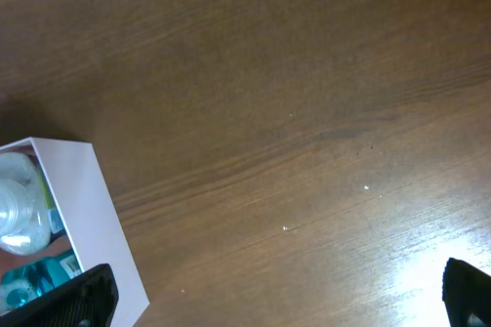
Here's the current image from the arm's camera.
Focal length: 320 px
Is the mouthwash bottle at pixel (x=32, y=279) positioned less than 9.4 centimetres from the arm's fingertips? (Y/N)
N
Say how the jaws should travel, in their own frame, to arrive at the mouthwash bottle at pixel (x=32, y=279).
17.6 centimetres left, 10.4 centimetres down and 10.5 centimetres forward
